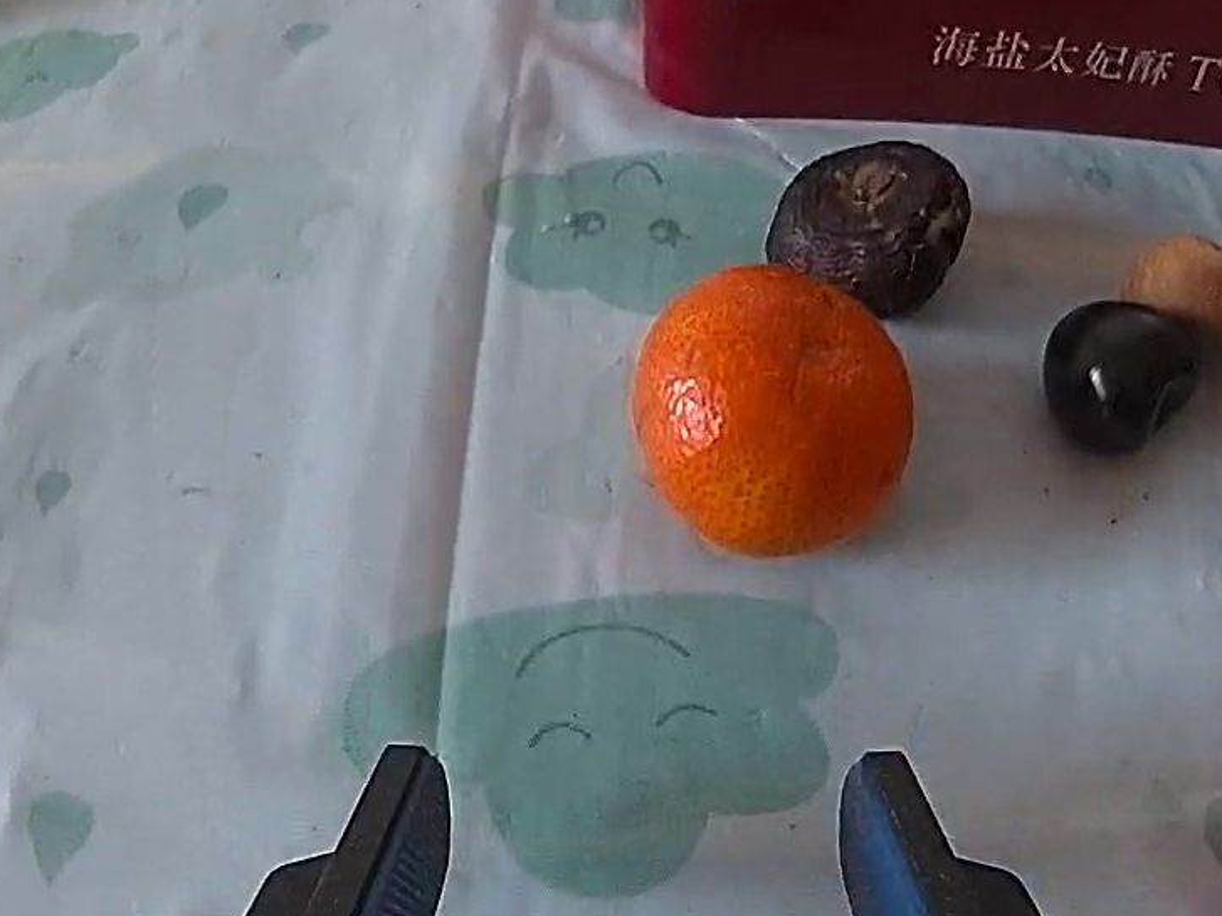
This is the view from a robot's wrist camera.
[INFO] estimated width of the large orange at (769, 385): 3.9 cm
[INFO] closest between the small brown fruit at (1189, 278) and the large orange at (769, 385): The large orange
